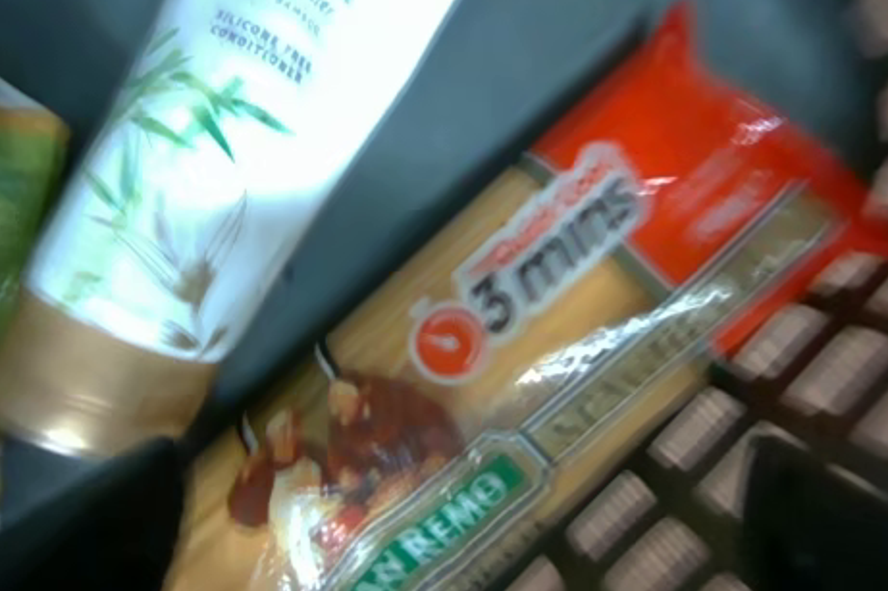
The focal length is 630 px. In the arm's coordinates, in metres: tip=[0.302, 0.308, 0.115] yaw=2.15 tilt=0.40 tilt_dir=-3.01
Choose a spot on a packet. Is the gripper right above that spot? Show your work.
Packet: pixel (470, 401)
Where the gripper would land: (404, 358)
Error right in the image ~ 0.016 m
Error up in the image ~ -0.010 m
Image right, in the arm's axes = (cos(yaw), sin(yaw)) = (cos(2.15), sin(2.15)) = (-0.547, 0.837)
Image up, in the arm's axes = (-sin(yaw), cos(yaw)) = (-0.837, -0.547)
Move = error right * image right + error up * image up = 0.016 * (-0.547, 0.837) + (-0.010) * (-0.837, -0.547) = (0.000, 0.019) m
New position = tip + move = (0.302, 0.308) + (0.000, 0.019) = (0.302, 0.327) m
Length of the move = sqrt(0.000**2 + 0.019**2) = 0.019 m
Lined up (within 0.02 m)? 0.019 < 0.02, so yes
